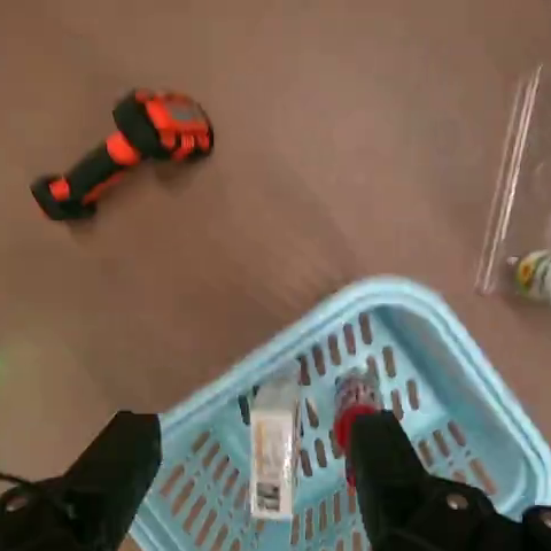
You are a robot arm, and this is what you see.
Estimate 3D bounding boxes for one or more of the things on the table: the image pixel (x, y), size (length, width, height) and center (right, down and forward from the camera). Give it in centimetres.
1. orange black power drill: [171, 126]; [19.0, 6.7, 9.3]; [-16.1, -12.5, 48.0] cm

